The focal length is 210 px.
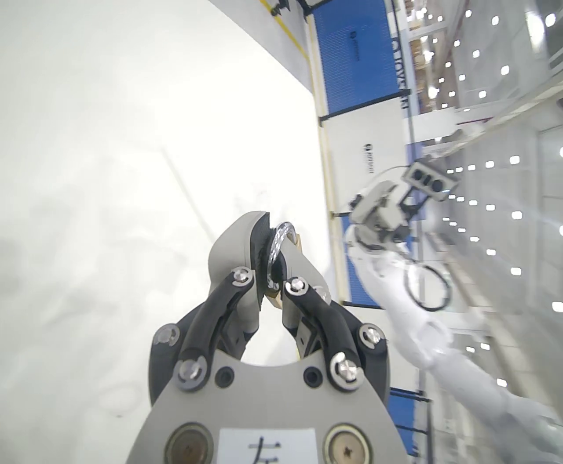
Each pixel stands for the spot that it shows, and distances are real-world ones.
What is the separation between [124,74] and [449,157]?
6664mm

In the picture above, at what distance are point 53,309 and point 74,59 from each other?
194 mm

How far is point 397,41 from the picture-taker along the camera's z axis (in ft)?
7.67

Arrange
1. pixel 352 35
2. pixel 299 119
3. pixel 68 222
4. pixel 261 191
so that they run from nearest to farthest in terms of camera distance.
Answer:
pixel 68 222 → pixel 261 191 → pixel 299 119 → pixel 352 35

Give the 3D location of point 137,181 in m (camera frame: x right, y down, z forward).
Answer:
(-0.130, -0.049, 0.196)

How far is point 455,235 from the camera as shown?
4769 millimetres

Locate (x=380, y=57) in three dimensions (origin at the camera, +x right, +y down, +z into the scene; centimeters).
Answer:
(132.8, -217.4, 247.6)

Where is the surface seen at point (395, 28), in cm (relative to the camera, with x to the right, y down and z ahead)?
(146.0, -245.0, 230.8)

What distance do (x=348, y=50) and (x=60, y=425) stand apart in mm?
3705

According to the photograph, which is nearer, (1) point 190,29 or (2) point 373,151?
(1) point 190,29

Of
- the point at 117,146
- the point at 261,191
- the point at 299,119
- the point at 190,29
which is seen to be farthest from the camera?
the point at 299,119

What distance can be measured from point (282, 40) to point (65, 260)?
278.5cm

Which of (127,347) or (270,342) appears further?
(270,342)

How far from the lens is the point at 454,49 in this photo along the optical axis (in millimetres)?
3866

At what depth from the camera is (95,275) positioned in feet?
0.55

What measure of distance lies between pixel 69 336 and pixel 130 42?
0.27 metres

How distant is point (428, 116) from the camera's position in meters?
4.40

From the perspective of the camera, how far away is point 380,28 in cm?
237.7

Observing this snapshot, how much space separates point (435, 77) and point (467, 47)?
0.82 m

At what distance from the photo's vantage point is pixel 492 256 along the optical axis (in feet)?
14.65

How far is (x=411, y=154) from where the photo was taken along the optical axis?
2.59 m

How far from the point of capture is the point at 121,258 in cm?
18.3

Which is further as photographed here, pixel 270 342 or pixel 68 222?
pixel 270 342
